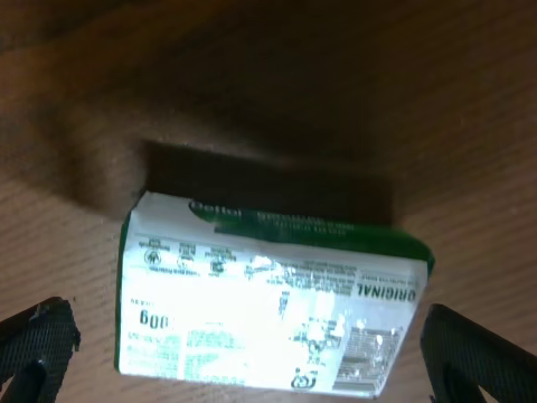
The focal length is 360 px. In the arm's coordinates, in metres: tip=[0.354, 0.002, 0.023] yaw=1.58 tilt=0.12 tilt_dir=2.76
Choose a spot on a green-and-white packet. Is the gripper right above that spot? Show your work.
Green-and-white packet: pixel (267, 297)
Going straight down, the gripper lands at: (240, 312)
Offset right in the picture ≈ 0.008 m
Offset up in the picture ≈ 0.005 m
Picture right, in the arm's axes = (cos(yaw), sin(yaw)) = (cos(1.58), sin(1.58)) = (-0.009, 1.000)
Picture up, in the arm's axes = (-sin(yaw), cos(yaw)) = (-1.000, -0.009)
Move = offset right × picture right + offset up × picture up = 0.008 × (-0.009, 1.000) + 0.005 × (-1.000, -0.009) = (-0.005, 0.008) m
Goal = tip + move = (0.354, 0.002) + (-0.005, 0.008) = (0.349, 0.010) m
Length of the move = √((-0.005)² + 0.008²) = 0.009 m
Lined up (within 0.02 m)? 0.009 < 0.02, so yes
